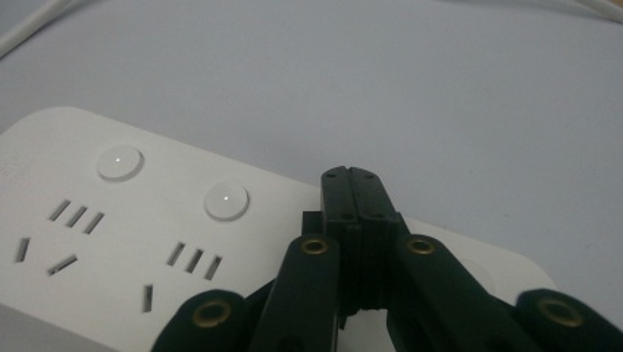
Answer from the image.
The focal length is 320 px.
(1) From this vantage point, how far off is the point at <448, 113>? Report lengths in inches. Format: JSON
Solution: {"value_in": 7.3}
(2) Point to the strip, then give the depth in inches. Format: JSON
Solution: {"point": [134, 220], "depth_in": 4.1}
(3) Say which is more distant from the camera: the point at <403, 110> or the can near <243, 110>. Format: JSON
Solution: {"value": null}
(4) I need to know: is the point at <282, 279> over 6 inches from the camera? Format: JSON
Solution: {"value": false}
